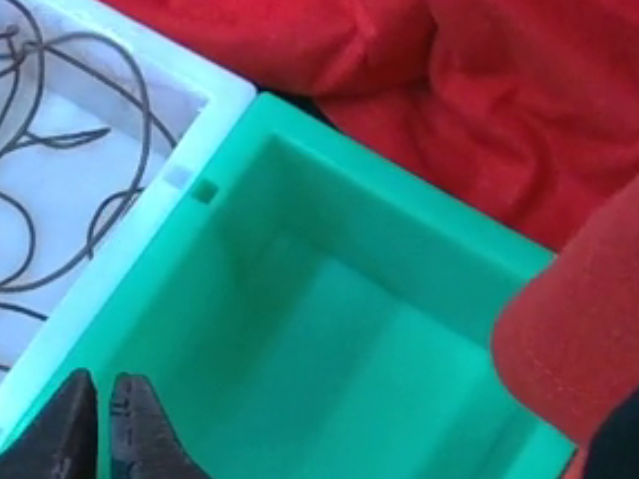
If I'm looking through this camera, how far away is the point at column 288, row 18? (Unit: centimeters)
31.8

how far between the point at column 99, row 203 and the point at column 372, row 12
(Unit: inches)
4.7

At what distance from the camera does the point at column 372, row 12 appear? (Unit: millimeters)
310

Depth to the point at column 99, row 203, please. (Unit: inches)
13.7

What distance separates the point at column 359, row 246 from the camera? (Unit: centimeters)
31.6

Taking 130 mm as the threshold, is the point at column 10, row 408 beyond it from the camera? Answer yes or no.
yes

